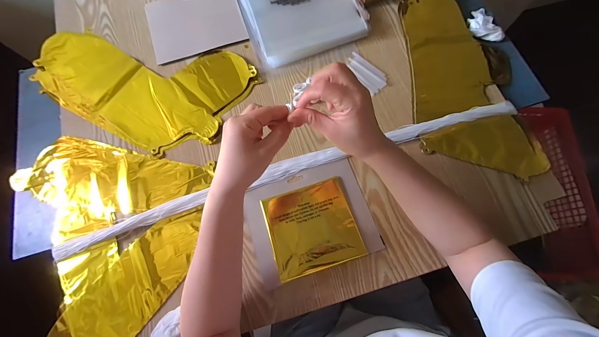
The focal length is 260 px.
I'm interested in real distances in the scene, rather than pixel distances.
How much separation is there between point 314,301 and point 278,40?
47.2 cm

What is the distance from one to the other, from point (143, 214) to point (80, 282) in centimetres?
14.0

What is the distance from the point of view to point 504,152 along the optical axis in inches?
17.91

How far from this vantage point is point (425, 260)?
410 mm

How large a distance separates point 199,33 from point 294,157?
13.81 inches

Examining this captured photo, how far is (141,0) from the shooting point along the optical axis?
1.951 ft

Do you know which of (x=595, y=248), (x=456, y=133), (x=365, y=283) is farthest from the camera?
(x=595, y=248)

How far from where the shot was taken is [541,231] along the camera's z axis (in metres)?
0.419

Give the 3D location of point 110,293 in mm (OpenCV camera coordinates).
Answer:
(-294, 195, 409)

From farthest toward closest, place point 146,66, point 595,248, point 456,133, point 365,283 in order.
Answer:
point 595,248, point 146,66, point 456,133, point 365,283

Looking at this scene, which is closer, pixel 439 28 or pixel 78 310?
pixel 78 310

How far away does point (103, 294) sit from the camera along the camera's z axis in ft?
1.343

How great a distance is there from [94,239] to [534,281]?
595 millimetres

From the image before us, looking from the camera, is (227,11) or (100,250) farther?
(227,11)

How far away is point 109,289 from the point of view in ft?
1.349

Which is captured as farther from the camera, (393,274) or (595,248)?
(595,248)

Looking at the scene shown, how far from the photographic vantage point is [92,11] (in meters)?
0.589

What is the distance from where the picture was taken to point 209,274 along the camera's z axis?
0.991 ft

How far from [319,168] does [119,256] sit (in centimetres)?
35.8

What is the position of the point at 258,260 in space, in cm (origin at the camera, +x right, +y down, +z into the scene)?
(-6.4, 14.5, 41.6)

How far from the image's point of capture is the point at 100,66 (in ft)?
1.768

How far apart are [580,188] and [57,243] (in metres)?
1.276

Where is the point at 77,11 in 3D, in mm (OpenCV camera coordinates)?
(-497, -351, 588)
